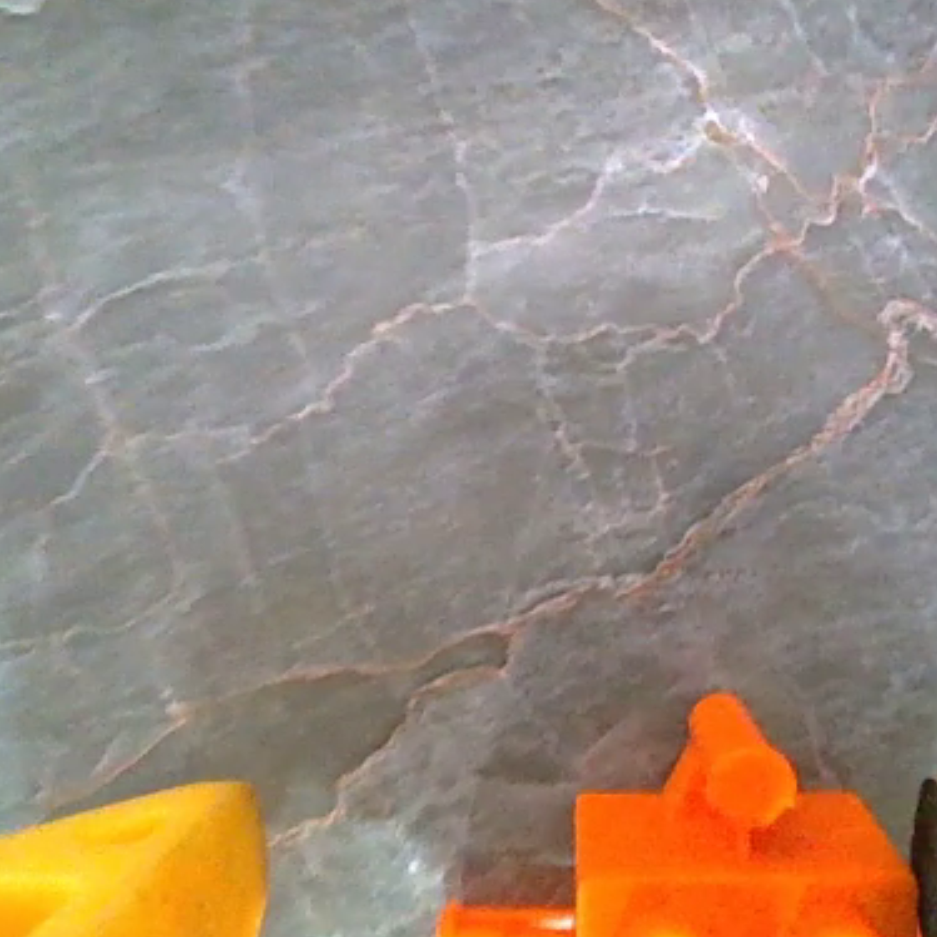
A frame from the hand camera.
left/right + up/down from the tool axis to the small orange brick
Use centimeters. 1.5 centimeters right and 0.5 centimeters down
